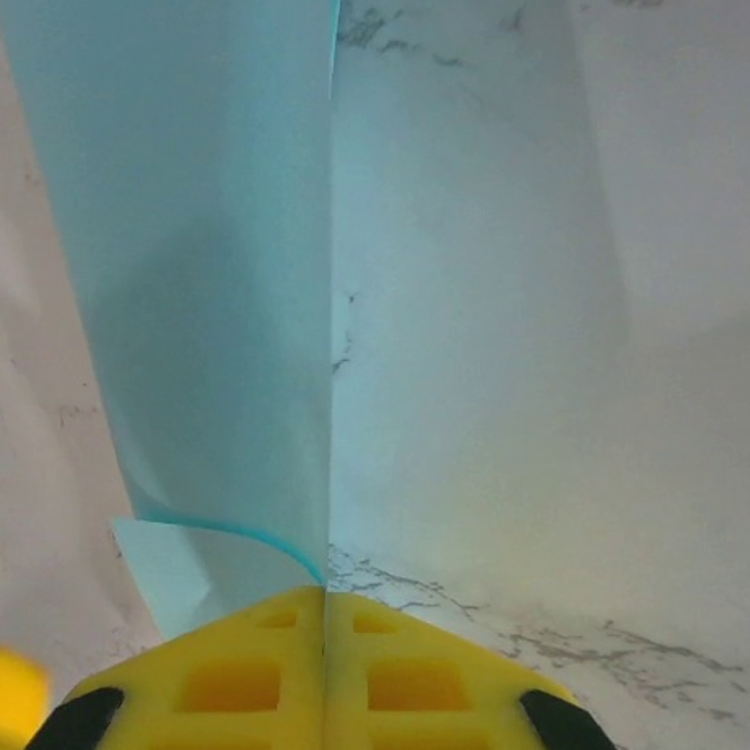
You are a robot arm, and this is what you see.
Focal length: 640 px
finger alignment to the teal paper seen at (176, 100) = Left: 0.023 m; up: 0.070 m.
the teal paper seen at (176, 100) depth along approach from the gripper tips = 0.034 m.
